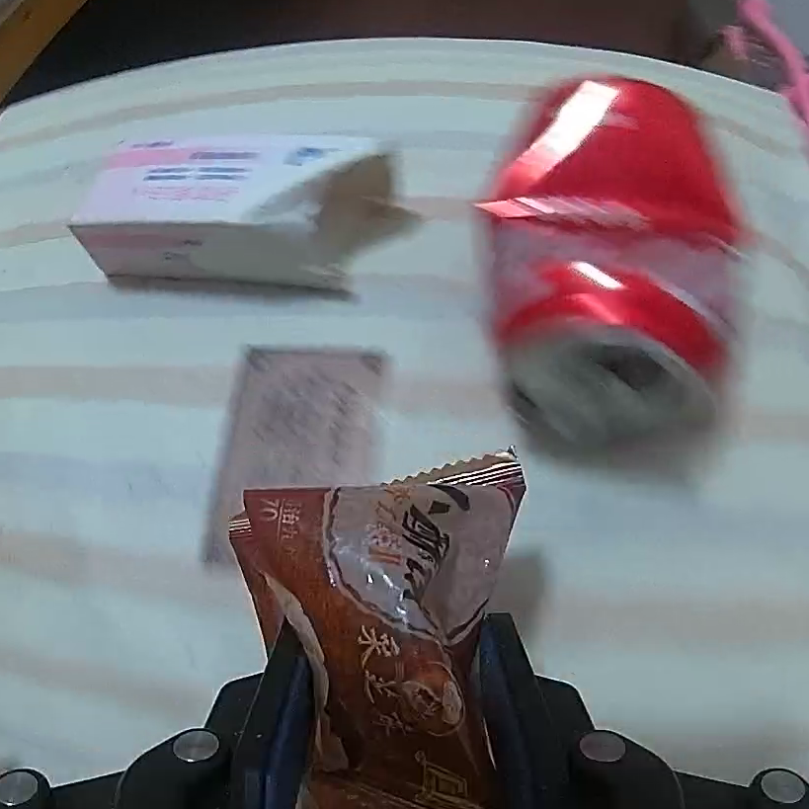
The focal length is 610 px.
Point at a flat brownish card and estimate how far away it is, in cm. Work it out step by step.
Pixel: (304, 425)
Edge pixels: (222, 446), (374, 470)
Size in pixels = √((374 − 222)² + (470 − 446)²) = 154 px
True size ≈ 5.0 cm
Depth = focal length × true size ÷ size in pixels = 610 × 5.0 ÷ 154 = 19.8 cm
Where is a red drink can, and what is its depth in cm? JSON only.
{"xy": [608, 268], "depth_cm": 13.8}
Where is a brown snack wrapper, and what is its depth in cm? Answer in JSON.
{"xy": [392, 642], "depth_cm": 9.4}
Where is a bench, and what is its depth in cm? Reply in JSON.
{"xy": [56, 444], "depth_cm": 19.7}
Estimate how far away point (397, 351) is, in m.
0.20
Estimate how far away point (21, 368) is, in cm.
21.1
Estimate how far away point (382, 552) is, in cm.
10.2
